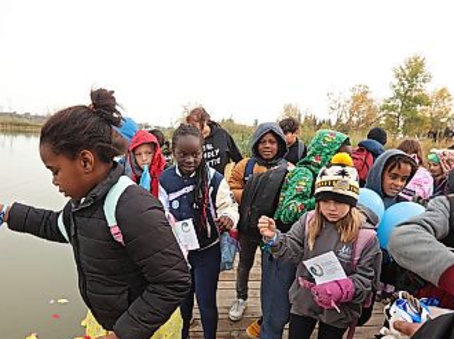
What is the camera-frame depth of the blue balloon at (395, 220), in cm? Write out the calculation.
Opposite edges: (422, 206), (380, 248)
Real size across the view ≈ 35.6 cm
Size in pixels = √((422 − 380)² + (248 − 206)²) = 59 px
Focal length ≈ 340 px
Depth = focal length × real size ÷ size in pixels = 340 × 35.6 ÷ 59 = 205.2 cm
